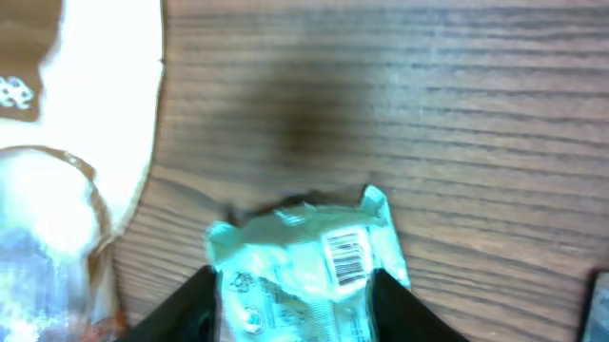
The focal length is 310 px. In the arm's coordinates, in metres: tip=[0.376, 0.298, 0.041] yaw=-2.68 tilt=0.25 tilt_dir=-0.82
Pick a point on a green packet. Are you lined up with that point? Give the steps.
Green packet: at (297, 260)
Where the gripper would land: (303, 264)
Error right in the picture ≈ -0.003 m
Error up in the picture ≈ 0.001 m
Picture right, in the arm's axes = (cos(yaw), sin(yaw)) = (cos(-2.68), sin(-2.68)) = (-0.895, -0.445)
Picture up, in the arm's axes = (-sin(yaw), cos(yaw)) = (0.445, -0.895)
Move = error right × picture right + error up × picture up = -0.003 × (-0.895, -0.445) + 0.001 × (0.445, -0.895) = (0.003, 0.000) m
New position = tip + move = (0.376, 0.298) + (0.003, 0.000) = (0.379, 0.298) m
Length of the move = √(0.003² + 0.000²) = 0.003 m
Lined up (within 0.02 m)? 0.003 < 0.02, so yes
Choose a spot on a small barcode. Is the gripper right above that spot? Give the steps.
Small barcode: at (345, 247)
Where the gripper would land: (303, 264)
Error right in the picture ≈ 0.014 m
Error up in the picture ≈ 0.005 m
Picture right, in the arm's axes = (cos(yaw), sin(yaw)) = (cos(-2.68), sin(-2.68)) = (-0.895, -0.445)
Picture up, in the arm's axes = (-sin(yaw), cos(yaw)) = (0.445, -0.895)
Move = error right × picture right + error up × picture up = 0.014 × (-0.895, -0.445) + 0.005 × (0.445, -0.895) = (-0.010, -0.011) m
New position = tip + move = (0.376, 0.298) + (-0.010, -0.011) = (0.366, 0.287) m
Length of the move = √((-0.010)² + (-0.011)²) = 0.015 m
Lined up (within 0.02 m)? 0.015 < 0.02, so yes
